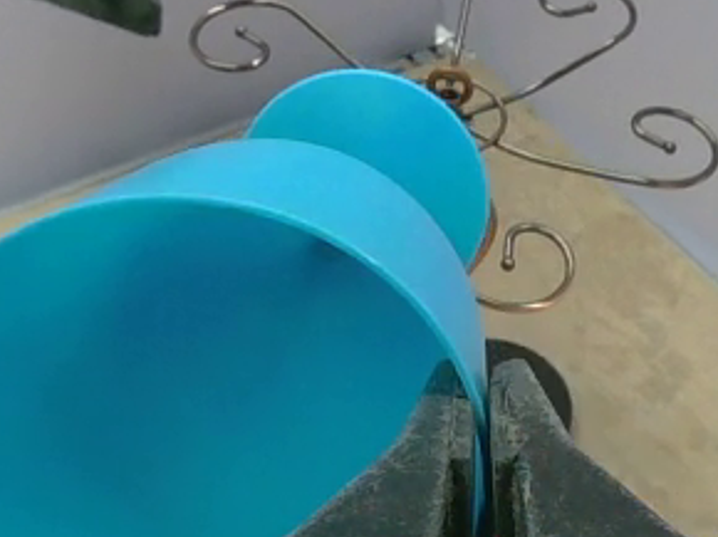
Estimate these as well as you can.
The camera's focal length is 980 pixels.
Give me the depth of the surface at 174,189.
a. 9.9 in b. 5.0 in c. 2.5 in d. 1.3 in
b
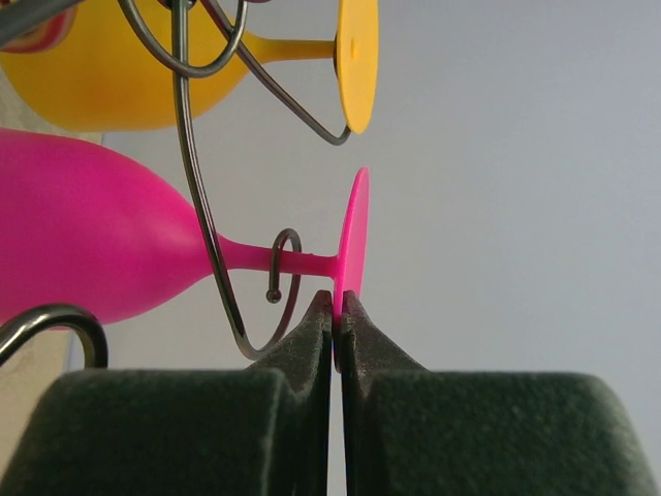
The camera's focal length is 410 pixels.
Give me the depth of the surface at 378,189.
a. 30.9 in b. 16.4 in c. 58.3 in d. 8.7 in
b
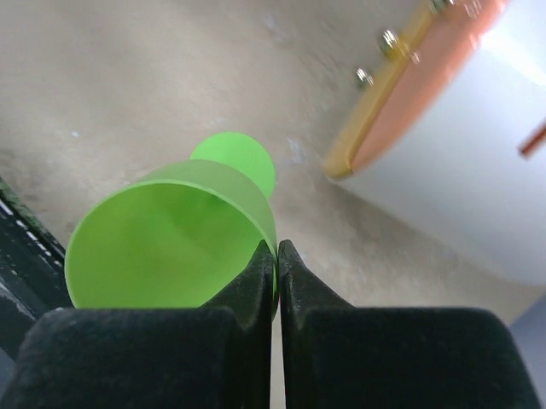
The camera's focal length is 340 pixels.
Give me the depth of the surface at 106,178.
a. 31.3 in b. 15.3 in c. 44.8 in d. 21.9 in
b
